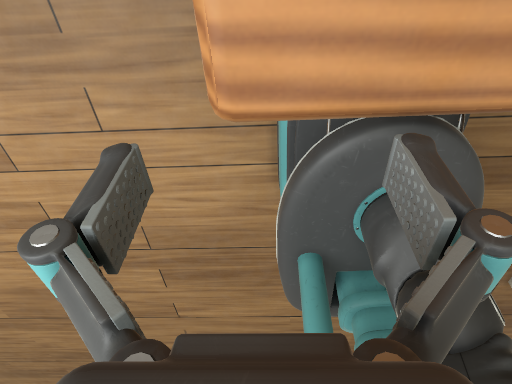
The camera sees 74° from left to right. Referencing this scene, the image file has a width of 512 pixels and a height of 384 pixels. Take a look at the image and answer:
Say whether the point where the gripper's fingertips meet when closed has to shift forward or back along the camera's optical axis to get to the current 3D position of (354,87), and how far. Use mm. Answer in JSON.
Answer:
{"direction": "back", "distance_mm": 24}

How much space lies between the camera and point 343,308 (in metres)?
0.679

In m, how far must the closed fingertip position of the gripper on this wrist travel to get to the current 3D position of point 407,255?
0.424

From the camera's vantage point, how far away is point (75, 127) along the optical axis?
3.072ft

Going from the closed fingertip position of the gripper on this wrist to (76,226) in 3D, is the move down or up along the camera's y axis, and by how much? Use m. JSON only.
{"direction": "down", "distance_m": 0.022}

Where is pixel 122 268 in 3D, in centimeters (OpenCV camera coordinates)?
(-54.4, 31.2, 137.5)

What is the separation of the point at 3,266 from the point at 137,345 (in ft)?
5.512

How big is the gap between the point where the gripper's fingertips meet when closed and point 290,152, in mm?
653

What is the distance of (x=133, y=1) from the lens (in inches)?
28.53

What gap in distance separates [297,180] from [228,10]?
469mm

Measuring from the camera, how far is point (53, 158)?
1.010 metres

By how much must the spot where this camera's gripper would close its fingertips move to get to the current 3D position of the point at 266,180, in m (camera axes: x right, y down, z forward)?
(0.029, -0.024, 0.913)

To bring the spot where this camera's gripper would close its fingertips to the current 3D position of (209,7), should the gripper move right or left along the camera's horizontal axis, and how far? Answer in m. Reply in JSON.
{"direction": "left", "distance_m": 0.017}

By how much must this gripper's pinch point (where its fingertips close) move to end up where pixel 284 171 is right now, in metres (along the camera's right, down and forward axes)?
(0.068, -0.040, 0.712)

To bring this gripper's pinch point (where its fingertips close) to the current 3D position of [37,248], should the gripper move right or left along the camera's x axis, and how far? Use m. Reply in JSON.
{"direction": "left", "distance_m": 0.063}

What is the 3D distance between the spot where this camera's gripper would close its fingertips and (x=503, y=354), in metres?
0.398

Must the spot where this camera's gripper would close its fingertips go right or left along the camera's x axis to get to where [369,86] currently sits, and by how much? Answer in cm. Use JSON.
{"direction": "right", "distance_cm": 3.4}

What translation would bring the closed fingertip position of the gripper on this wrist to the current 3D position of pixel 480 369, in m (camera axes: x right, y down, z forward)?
(0.237, 0.202, 0.226)

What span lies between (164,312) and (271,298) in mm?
524

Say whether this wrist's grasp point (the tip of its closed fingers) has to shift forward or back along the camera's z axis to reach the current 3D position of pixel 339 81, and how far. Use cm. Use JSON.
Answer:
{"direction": "back", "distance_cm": 2.5}
